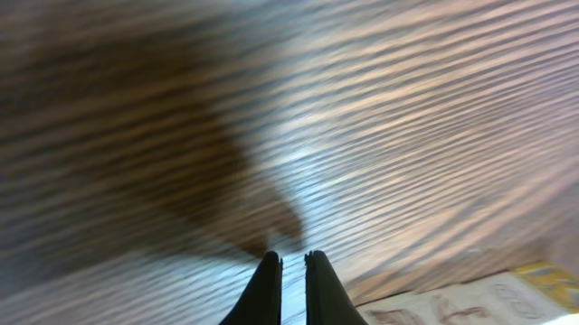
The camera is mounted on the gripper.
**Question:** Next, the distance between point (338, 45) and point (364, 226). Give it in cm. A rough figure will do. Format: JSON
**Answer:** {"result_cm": 6}

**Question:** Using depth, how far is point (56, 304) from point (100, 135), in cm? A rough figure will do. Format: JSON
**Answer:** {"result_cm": 5}

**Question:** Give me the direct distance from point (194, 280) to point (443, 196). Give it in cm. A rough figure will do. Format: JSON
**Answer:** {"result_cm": 10}

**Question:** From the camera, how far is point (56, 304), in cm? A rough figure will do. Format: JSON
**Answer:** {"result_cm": 8}

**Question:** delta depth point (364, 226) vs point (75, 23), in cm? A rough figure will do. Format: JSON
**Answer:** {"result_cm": 5}

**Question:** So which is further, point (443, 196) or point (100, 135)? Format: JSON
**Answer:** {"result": "point (443, 196)"}

